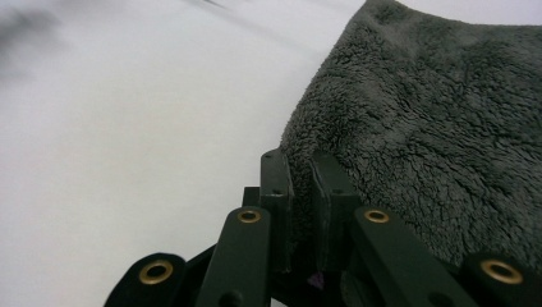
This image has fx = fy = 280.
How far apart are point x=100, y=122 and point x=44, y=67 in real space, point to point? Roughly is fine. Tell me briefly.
Between point x=100, y=122 and point x=44, y=67, the distance is 0.12m.

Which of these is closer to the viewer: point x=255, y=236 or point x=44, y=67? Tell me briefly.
Of the two, point x=255, y=236 and point x=44, y=67, the one nearest the camera is point x=255, y=236.

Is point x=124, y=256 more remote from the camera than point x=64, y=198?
No

